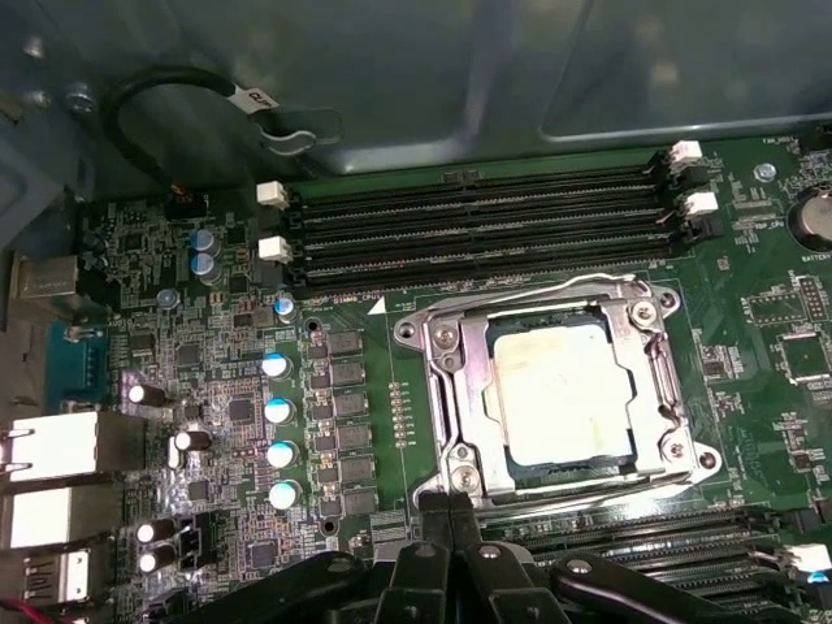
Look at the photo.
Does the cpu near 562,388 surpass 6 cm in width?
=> no
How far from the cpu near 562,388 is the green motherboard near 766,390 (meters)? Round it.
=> Straight line: 0.07 m.
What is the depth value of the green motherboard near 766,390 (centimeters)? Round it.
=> Approximately 18 cm.
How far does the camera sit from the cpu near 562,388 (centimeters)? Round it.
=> The depth is 17 cm.
